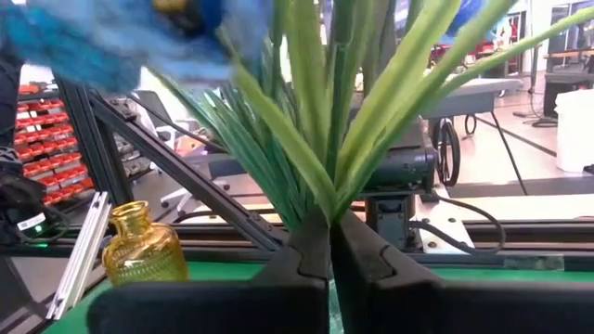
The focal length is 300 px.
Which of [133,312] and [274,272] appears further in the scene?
[274,272]

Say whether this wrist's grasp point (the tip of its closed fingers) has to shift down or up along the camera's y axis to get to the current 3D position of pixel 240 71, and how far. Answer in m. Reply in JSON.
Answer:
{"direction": "up", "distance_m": 0.045}

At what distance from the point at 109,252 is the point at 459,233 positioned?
0.360 metres

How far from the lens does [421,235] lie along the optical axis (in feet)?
1.143

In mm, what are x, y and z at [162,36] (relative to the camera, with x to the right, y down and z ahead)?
(-36, -35, 77)

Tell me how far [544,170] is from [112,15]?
315.5cm

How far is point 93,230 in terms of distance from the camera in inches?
14.86

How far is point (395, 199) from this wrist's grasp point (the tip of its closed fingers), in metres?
0.226

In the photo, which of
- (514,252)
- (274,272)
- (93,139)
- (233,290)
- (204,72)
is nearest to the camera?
(233,290)

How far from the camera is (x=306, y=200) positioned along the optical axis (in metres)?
0.106

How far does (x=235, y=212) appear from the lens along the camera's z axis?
0.364 m

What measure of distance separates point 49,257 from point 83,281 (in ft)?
0.572

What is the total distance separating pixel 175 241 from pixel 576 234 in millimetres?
416

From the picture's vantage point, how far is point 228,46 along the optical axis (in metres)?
0.080

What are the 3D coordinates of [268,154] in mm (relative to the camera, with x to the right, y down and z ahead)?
(-11, -5, 102)

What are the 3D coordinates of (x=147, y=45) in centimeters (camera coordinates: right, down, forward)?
(-4.1, -3.3, 7.9)

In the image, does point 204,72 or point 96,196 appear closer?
point 204,72

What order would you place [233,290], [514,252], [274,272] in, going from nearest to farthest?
[233,290] < [274,272] < [514,252]

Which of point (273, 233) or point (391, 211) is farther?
point (273, 233)

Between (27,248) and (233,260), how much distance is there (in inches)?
14.82

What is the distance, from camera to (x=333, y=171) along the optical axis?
9.8cm

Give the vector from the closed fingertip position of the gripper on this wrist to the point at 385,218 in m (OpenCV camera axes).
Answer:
(0.081, 0.035, 0.213)

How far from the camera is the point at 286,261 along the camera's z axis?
0.214ft

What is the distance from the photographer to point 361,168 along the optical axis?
3.83 inches

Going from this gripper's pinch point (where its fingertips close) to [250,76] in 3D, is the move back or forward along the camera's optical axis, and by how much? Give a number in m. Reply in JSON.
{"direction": "back", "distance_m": 0.025}

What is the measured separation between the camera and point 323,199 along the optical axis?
0.098 m

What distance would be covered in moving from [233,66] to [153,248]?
9.12 inches
